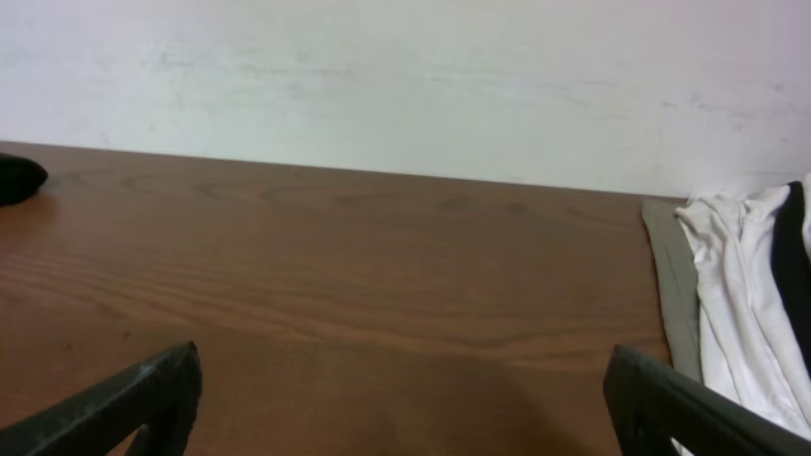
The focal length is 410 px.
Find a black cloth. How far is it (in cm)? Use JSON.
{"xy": [23, 175], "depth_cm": 50.2}
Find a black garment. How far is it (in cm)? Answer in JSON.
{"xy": [790, 259], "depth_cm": 41.1}
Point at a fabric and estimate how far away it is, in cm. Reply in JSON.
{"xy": [677, 276], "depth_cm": 40.9}
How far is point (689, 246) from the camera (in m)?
0.457
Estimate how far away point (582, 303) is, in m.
0.378
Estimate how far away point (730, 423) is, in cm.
6.1
